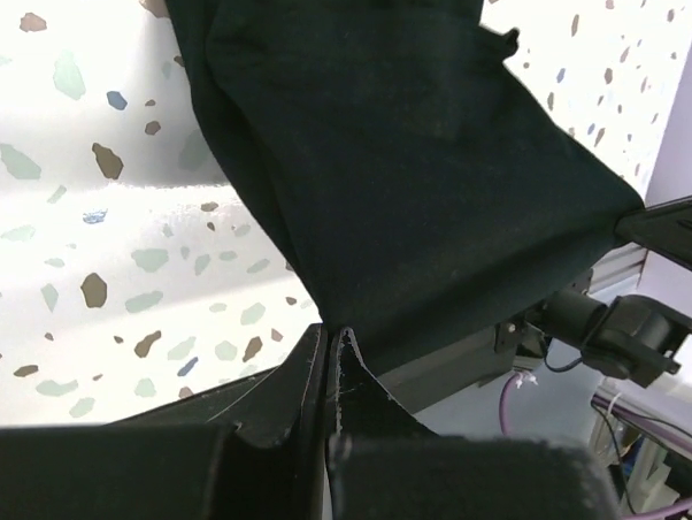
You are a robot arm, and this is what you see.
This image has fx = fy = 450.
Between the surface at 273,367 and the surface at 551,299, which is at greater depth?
The surface at 551,299

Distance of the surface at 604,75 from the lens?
Approximately 47.6 centimetres

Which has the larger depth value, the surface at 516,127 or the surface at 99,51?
The surface at 516,127

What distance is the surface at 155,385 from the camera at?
Approximately 28.6 centimetres

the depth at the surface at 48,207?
Approximately 21.9 centimetres

